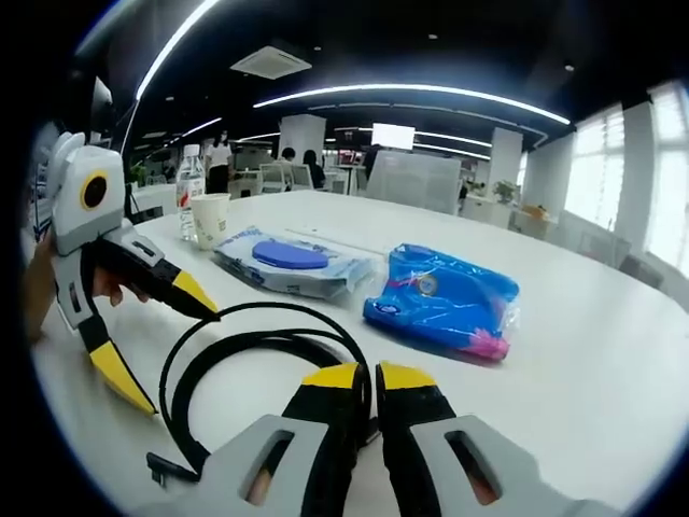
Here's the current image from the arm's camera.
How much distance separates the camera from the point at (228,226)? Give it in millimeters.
424 millimeters
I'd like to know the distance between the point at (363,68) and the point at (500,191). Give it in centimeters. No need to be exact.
284 centimeters
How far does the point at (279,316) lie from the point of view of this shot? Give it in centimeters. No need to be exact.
20 centimeters
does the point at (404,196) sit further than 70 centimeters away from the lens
Yes
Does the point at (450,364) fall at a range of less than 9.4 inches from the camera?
Yes
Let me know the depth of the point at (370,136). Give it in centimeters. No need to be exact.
322 centimeters
